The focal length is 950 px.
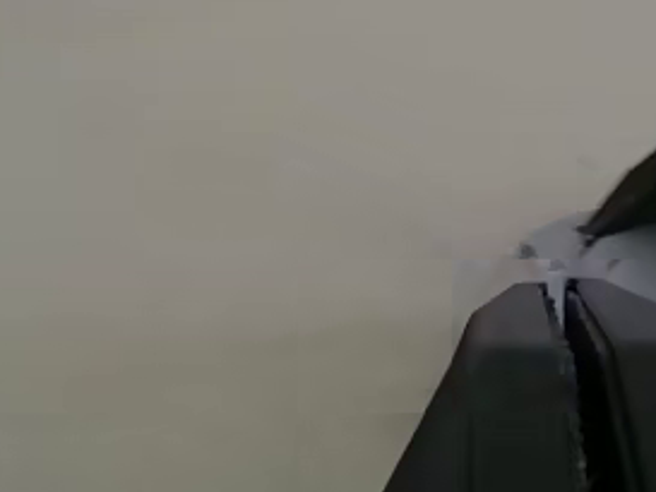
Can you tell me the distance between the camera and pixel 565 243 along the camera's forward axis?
0.19m

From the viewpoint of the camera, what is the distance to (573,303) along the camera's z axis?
0.281ft

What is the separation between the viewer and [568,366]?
74 mm

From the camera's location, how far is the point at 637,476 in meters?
0.06

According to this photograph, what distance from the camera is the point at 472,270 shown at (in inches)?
9.23

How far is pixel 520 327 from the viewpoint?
0.08 m
